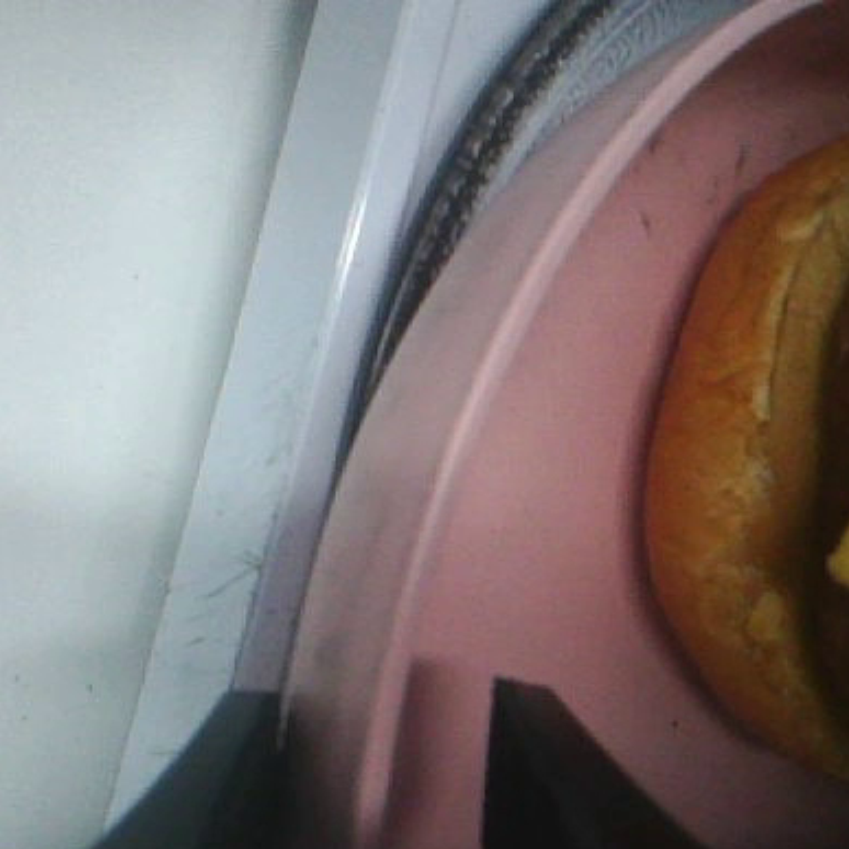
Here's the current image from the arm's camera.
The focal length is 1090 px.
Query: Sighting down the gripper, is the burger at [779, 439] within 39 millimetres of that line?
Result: No
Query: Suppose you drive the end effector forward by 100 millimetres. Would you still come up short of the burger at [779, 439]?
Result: No
